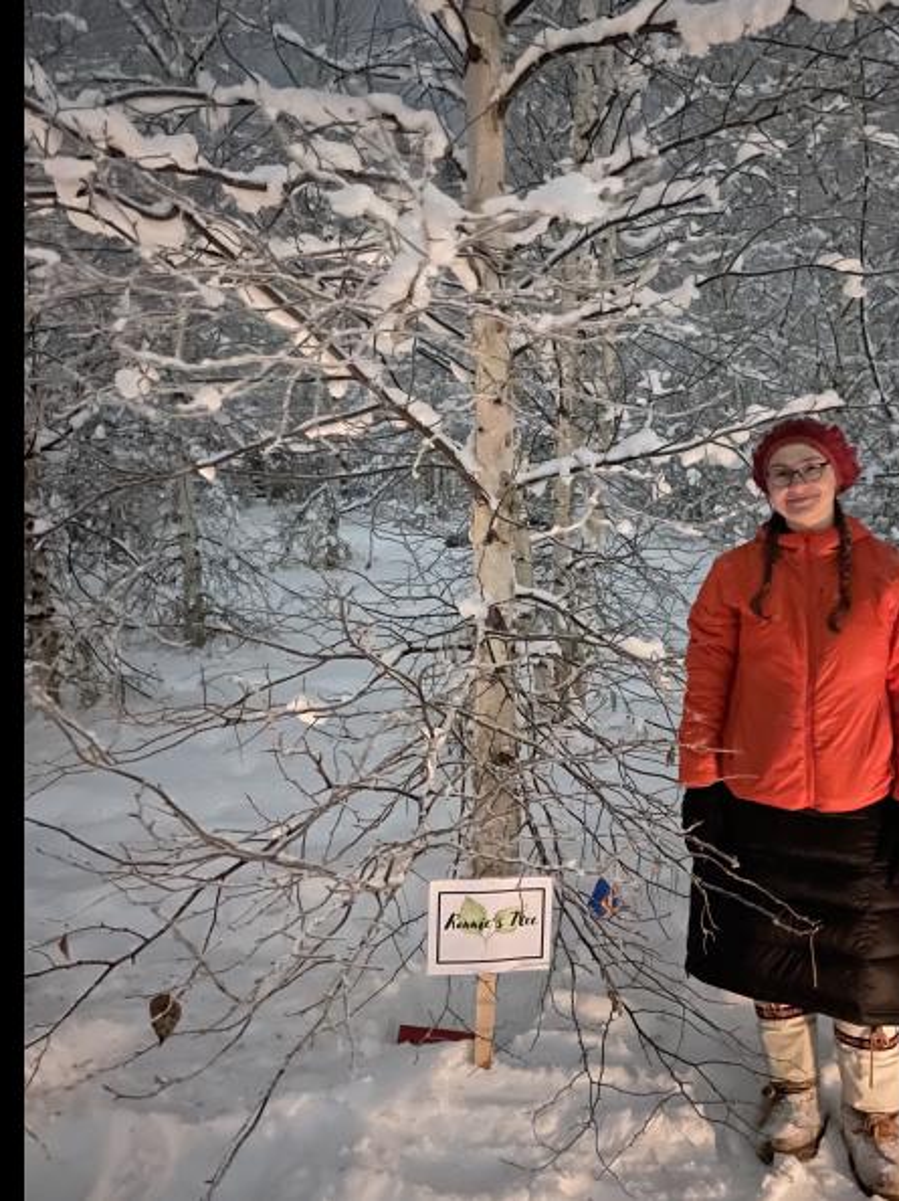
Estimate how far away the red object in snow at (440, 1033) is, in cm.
217.9
